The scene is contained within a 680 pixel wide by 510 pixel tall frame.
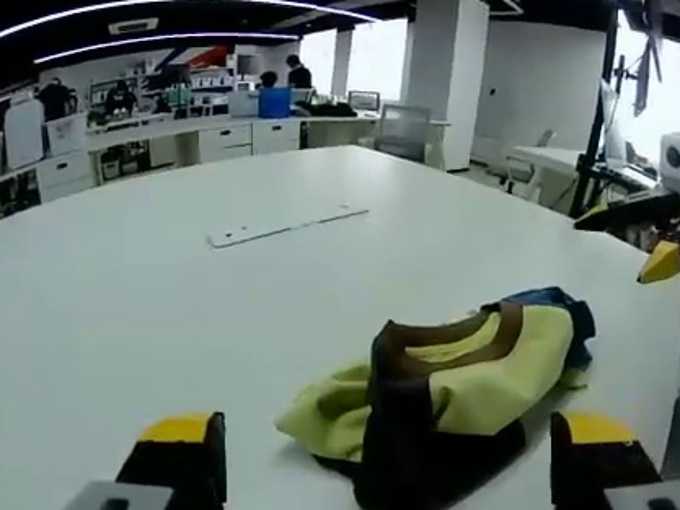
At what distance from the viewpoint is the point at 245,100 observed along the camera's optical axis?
2685mm

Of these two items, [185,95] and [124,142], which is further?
[185,95]

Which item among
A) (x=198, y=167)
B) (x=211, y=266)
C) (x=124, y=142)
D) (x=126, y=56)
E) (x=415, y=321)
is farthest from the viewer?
(x=126, y=56)

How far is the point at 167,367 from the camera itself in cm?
27.0

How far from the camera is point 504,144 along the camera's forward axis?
4714 mm

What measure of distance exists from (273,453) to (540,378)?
0.633 feet

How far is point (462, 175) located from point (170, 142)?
4075 millimetres

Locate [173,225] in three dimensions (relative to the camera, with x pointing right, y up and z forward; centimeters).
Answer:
(-29.2, 5.3, 55.3)

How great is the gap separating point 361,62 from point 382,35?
706mm

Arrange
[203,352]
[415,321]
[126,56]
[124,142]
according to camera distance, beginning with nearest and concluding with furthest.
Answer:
[203,352] < [415,321] < [124,142] < [126,56]

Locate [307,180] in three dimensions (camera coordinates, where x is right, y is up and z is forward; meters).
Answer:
(-0.081, 0.181, 0.818)

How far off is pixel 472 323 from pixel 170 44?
25.190ft

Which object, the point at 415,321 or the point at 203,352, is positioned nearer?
the point at 203,352

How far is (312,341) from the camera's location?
31.3cm

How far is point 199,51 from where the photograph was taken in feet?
18.52

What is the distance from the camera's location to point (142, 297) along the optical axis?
14.24 inches

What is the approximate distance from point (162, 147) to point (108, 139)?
2.33 metres

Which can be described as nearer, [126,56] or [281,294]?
[281,294]

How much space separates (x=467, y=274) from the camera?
1.427 ft

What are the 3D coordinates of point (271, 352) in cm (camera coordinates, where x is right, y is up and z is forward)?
(-6.3, -8.6, 29.7)

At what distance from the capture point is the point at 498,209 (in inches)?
27.47

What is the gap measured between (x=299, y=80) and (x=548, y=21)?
153.52 inches

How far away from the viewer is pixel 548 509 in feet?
0.49
